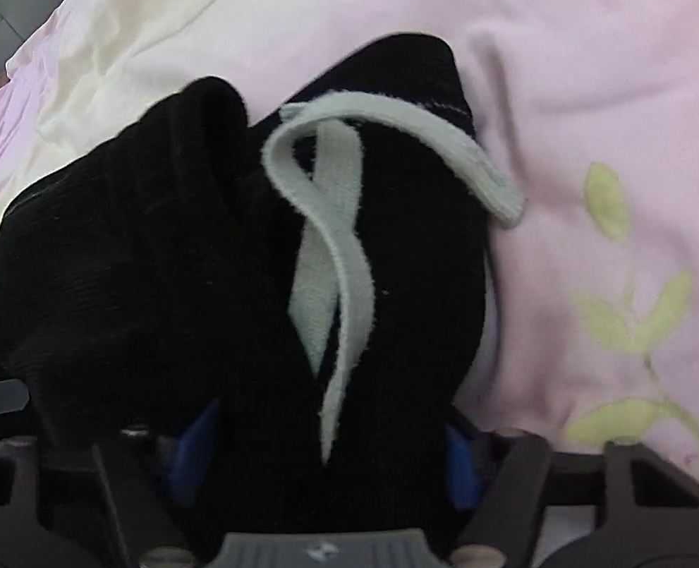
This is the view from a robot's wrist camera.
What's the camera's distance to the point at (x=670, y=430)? Its depth is about 10.1 centimeters.
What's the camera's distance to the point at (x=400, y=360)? Its depth is about 13.0 centimeters.
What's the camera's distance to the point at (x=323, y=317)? Its depth is about 13.3 centimeters.
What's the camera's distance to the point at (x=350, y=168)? Its depth is about 15.3 centimeters.
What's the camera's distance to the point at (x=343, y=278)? Its depth is about 13.6 centimeters.
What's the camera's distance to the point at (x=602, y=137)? Its depth is about 13.9 centimeters.
